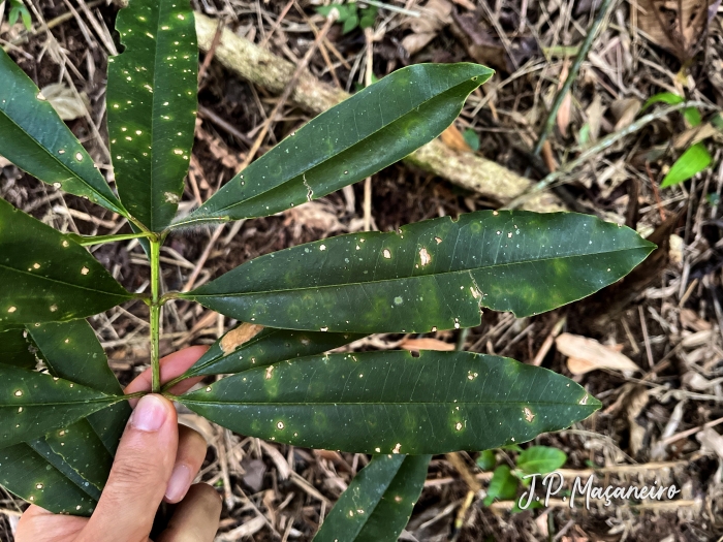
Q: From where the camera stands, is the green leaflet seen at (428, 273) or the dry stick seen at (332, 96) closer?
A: The green leaflet
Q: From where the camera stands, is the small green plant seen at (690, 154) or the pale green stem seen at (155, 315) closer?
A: The pale green stem
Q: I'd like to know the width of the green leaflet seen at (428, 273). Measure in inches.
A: 1.6 inches
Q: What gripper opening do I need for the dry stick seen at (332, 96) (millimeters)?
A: 18 millimeters
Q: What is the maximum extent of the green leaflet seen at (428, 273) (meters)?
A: 0.179 meters
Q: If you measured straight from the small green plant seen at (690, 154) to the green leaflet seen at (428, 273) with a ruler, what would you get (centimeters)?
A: 24.3 centimeters
